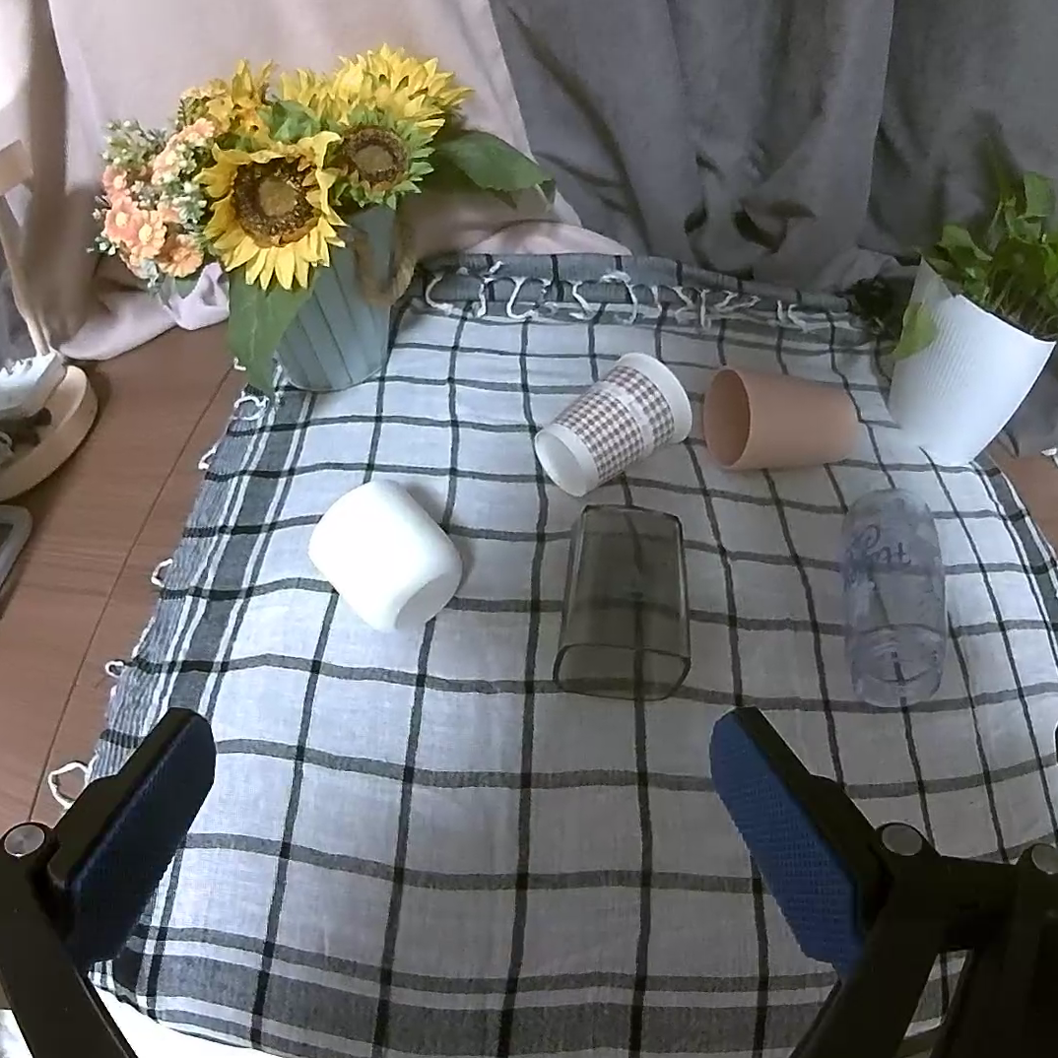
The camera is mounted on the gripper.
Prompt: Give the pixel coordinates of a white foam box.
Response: No white foam box in view

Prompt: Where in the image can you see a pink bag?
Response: No pink bag visible

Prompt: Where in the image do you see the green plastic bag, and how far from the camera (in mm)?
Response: Not in view

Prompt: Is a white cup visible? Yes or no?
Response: Yes

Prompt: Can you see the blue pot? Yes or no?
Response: Yes

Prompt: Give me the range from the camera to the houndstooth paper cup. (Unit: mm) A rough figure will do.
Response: 371

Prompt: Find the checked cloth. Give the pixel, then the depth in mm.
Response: <469, 807>, 280 millimeters

